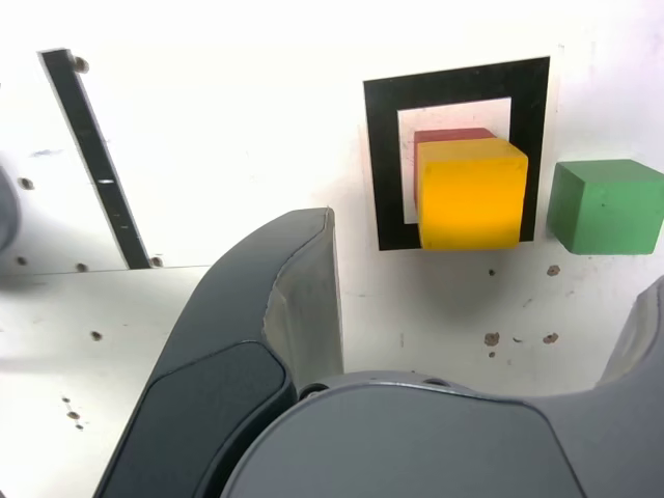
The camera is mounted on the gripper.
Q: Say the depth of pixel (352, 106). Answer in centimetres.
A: 23.3
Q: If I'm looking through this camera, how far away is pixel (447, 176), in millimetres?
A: 163
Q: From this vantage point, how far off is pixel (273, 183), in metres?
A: 0.260
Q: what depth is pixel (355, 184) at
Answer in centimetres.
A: 25.3
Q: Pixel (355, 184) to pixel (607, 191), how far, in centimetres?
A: 13.3
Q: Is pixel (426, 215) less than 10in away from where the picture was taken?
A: yep
